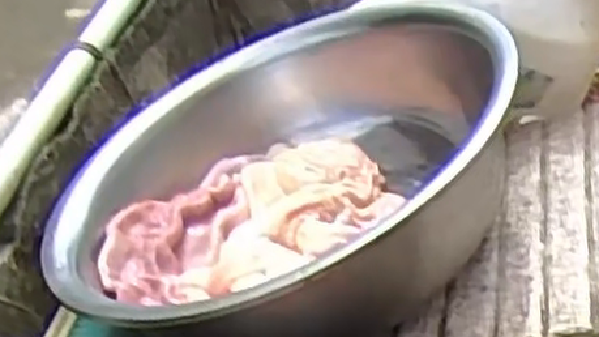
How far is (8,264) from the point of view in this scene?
2.239ft

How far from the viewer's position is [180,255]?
727 mm

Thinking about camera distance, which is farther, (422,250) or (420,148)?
(420,148)

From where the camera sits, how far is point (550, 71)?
0.743 m

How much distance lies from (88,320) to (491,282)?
250 millimetres

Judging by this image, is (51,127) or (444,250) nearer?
(444,250)

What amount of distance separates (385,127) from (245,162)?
0.116 metres

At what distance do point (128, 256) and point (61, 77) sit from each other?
0.163 metres

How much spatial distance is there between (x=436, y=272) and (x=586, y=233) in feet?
0.334

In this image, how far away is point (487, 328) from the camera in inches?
23.45

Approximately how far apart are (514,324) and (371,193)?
7.37 inches

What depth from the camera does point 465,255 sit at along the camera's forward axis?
2.086ft

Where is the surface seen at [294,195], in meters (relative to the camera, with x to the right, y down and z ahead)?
(-0.004, 0.020, 0.740)

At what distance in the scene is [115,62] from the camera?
85.6cm

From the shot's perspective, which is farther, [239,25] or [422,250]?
[239,25]

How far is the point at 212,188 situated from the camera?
0.778 metres

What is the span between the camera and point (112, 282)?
683 mm

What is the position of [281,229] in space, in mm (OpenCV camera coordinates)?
(-13, 44, 720)

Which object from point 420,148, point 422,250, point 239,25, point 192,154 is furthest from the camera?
point 239,25

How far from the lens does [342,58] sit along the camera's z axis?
0.774 metres

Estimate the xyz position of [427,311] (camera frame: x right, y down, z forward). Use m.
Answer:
(0.082, 0.091, 0.630)

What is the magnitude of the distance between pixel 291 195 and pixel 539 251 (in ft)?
0.651

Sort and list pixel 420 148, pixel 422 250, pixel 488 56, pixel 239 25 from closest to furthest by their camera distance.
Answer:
pixel 422 250
pixel 488 56
pixel 420 148
pixel 239 25
